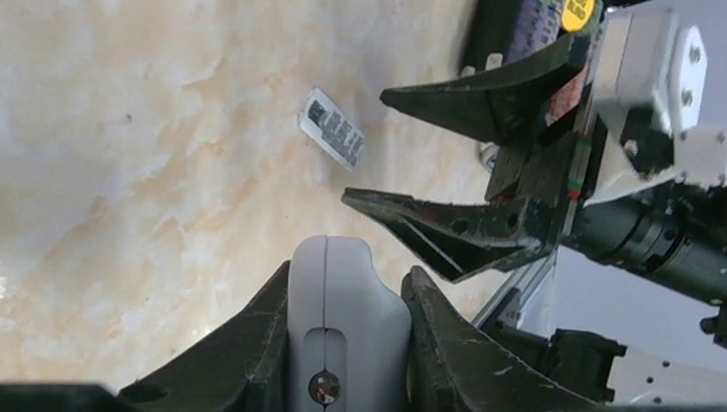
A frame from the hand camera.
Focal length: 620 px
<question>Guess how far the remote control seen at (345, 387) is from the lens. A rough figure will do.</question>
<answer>10 centimetres</answer>
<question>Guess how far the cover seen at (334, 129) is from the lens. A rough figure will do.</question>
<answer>34 centimetres</answer>
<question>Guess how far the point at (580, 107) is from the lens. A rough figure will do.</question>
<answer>29 centimetres</answer>
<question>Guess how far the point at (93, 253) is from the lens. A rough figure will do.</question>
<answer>22 centimetres</answer>
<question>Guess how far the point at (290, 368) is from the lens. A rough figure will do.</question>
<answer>10 centimetres</answer>
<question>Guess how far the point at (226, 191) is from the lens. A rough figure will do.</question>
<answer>28 centimetres</answer>
